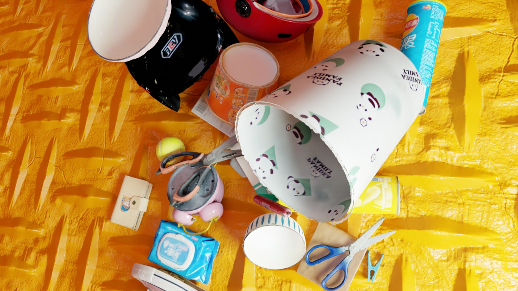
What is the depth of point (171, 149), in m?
0.812
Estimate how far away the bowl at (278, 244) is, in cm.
70.6
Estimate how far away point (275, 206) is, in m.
0.686
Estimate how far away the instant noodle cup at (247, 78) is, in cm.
75.9
